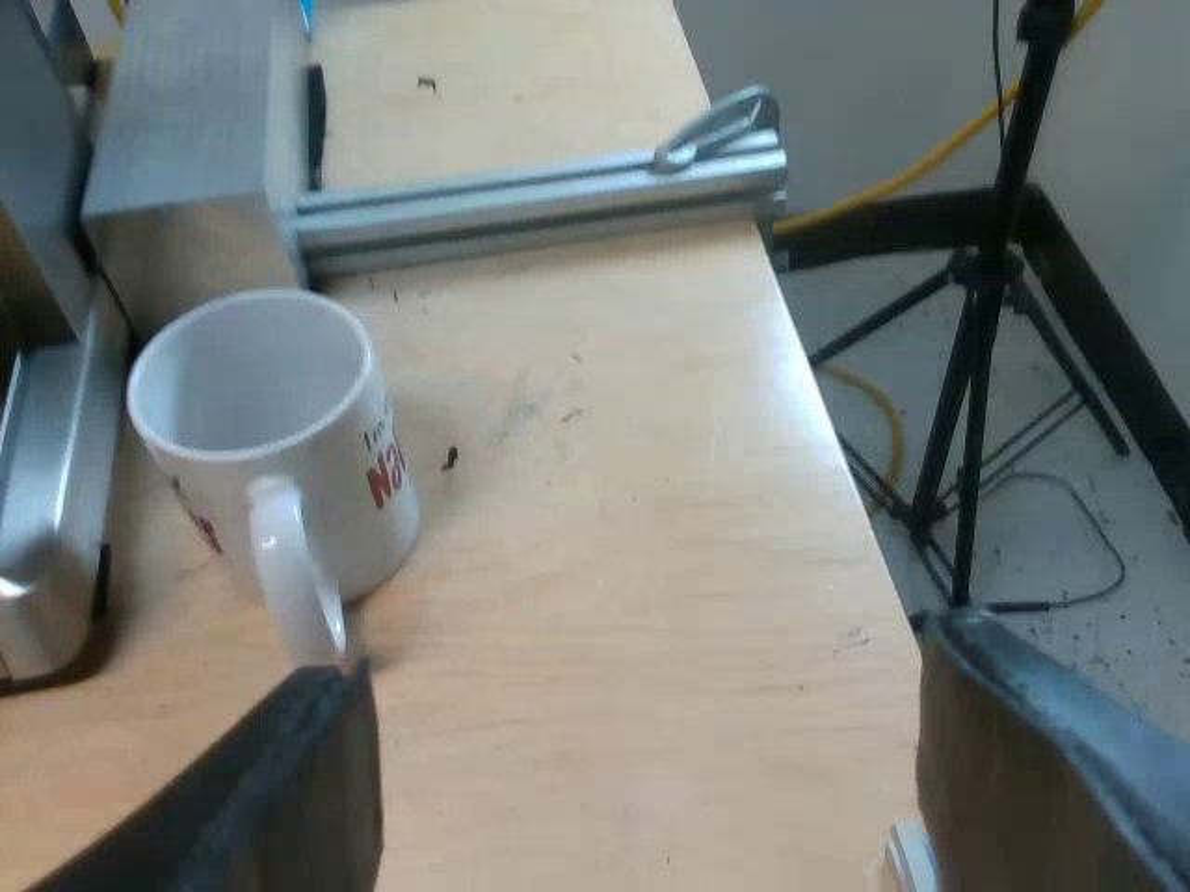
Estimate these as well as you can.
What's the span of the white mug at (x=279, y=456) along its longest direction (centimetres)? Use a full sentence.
The length of the white mug at (x=279, y=456) is about 11.9 cm.
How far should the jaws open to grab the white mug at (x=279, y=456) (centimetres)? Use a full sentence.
The estimated width of the white mug at (x=279, y=456) is 7.7 cm.
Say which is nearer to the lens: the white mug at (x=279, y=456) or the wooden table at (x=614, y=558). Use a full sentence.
When the white mug at (x=279, y=456) and the wooden table at (x=614, y=558) are compared by distance to the camera, the closer is the white mug.
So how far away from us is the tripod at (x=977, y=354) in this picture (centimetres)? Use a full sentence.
The tripod at (x=977, y=354) appears at a camera distance of 108.7 cm.
